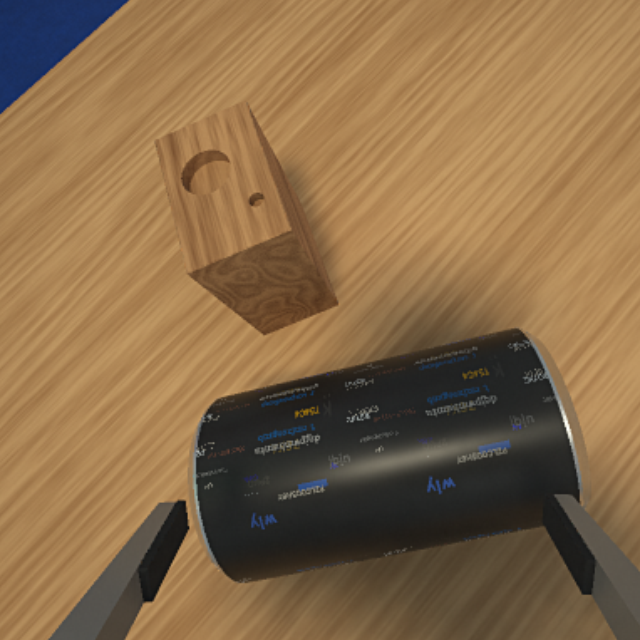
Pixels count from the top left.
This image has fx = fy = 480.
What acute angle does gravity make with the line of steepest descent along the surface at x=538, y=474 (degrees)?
~59 deg
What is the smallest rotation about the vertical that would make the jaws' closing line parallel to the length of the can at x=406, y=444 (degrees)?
~10 deg
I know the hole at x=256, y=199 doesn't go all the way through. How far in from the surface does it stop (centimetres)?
~0.4 cm
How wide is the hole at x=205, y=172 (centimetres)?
~2.0 cm
